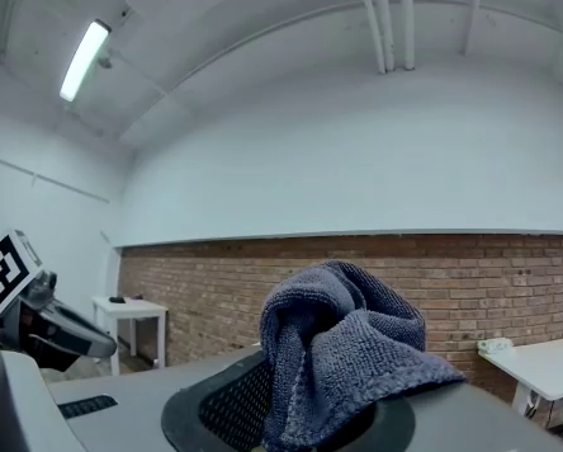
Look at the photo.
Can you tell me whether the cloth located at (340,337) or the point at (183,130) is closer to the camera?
The cloth located at (340,337), I think.
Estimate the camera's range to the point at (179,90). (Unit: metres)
That's 2.029 m.
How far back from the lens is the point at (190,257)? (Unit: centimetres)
Roughly 175.5 cm from the viewpoint.
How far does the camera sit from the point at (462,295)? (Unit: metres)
Roughly 0.758 m.
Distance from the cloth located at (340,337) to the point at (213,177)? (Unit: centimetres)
My estimate is 182.3 cm.
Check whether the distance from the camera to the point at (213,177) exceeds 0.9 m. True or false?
true
